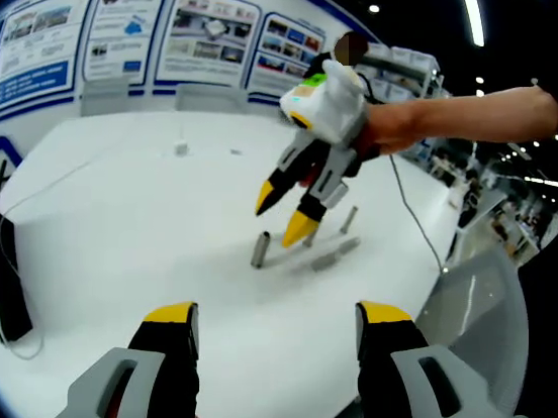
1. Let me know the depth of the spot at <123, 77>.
121.5 cm.
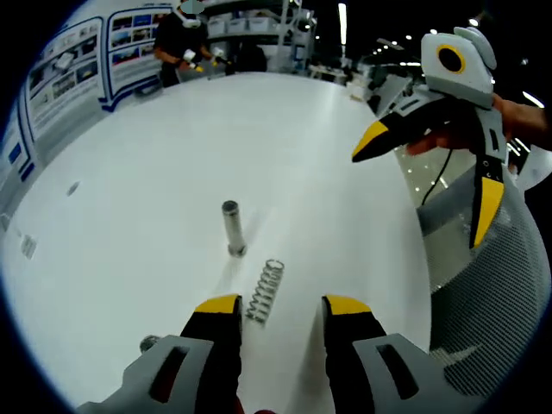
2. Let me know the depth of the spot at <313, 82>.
102.6 cm.
